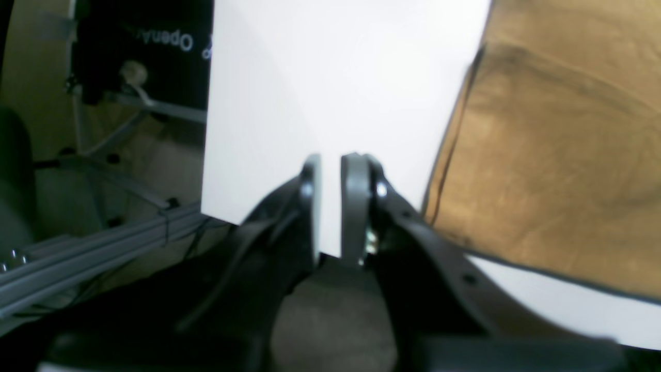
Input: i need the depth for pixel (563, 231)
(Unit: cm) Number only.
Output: 18.4
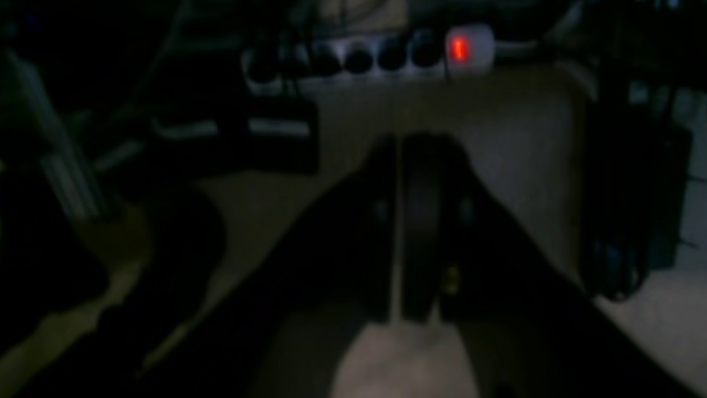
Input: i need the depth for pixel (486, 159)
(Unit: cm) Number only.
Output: 56.8
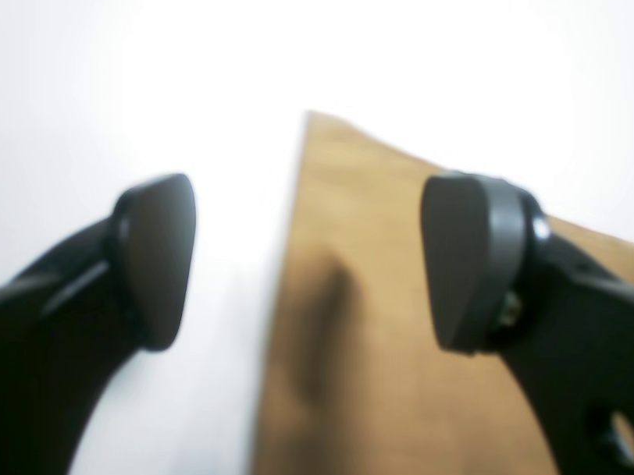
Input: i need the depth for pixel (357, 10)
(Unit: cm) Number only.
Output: 18.1
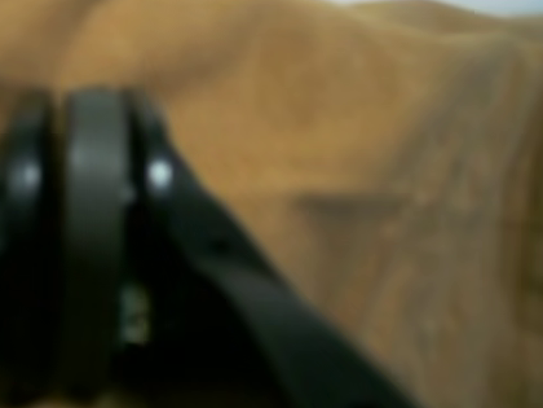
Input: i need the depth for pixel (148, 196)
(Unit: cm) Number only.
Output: 9.6
